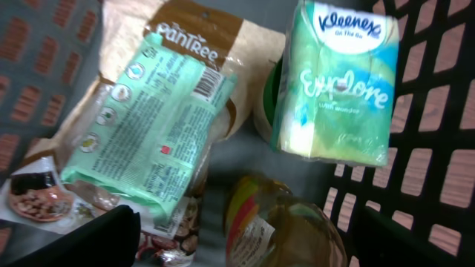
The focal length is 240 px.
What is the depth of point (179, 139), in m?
0.167
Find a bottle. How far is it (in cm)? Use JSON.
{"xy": [280, 232], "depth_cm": 9.4}
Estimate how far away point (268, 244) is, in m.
0.094
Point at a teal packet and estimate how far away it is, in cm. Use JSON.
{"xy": [134, 156], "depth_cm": 15.5}
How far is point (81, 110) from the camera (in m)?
0.193
